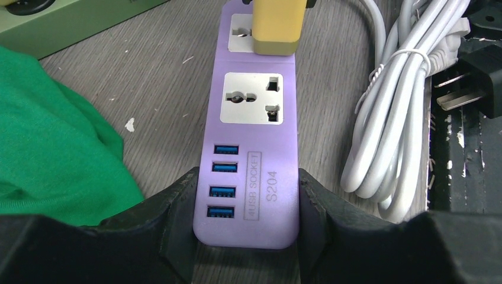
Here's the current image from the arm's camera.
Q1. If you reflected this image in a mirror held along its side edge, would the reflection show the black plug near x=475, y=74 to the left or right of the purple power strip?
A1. left

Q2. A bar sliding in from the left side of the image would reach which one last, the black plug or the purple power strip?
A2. the black plug

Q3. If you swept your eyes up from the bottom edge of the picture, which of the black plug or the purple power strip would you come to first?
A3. the purple power strip

